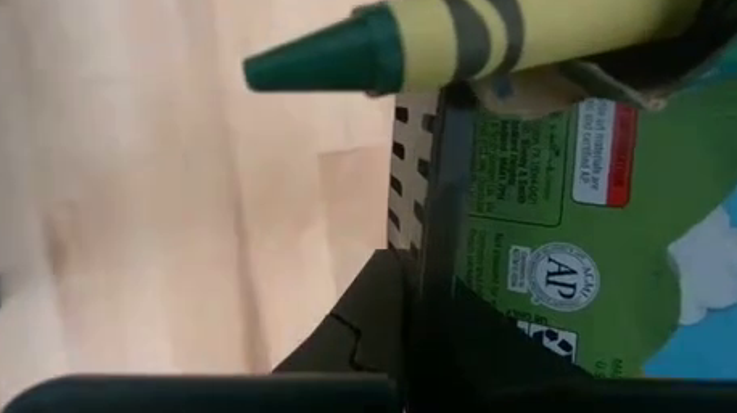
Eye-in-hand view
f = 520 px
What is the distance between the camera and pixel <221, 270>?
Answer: Estimated at 27.7 centimetres.
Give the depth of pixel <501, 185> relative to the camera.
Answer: About 9.8 centimetres from the camera.
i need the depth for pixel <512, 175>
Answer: Close to 9.8 centimetres.
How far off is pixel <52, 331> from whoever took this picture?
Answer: Depth: 24.4 centimetres.
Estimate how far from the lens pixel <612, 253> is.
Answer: Roughly 9.7 centimetres from the viewpoint.
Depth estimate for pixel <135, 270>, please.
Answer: That's 25.8 centimetres.
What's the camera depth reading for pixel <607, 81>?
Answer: Its depth is about 7.1 centimetres.
